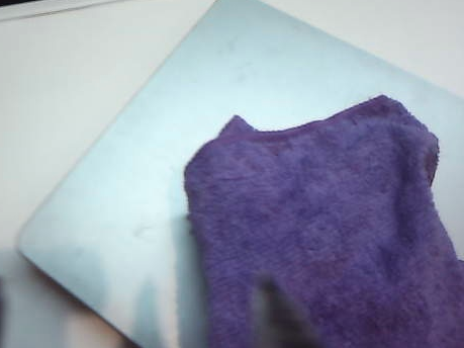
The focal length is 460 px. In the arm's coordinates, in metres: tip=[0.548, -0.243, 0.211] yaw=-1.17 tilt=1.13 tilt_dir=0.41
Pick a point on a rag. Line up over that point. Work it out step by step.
Rag: at (327, 219)
Where the gripper would land: below the image
Offset right in the image ≈ 0.076 m
Offset up in the image ≈ 0.056 m
Image right, in the arm's axes = (cos(yaw), sin(yaw)) = (cos(-1.17), sin(-1.17)) = (0.390, -0.921)
Image up, in the arm's axes = (-sin(yaw), cos(yaw)) = (0.921, 0.390)
Move = offset right * image right + offset up * image up = 0.076 * (0.390, -0.921) + 0.056 * (0.921, 0.390) = (0.081, -0.048) m
New position = tip + move = (0.548, -0.243) + (0.081, -0.048) = (0.629, -0.291) m
Distance to move = sqrt(0.081^2 + (-0.048)^2) = 0.094 m
Lined up before the move (within 0.02 m)? 0.094 >= 0.02, so no
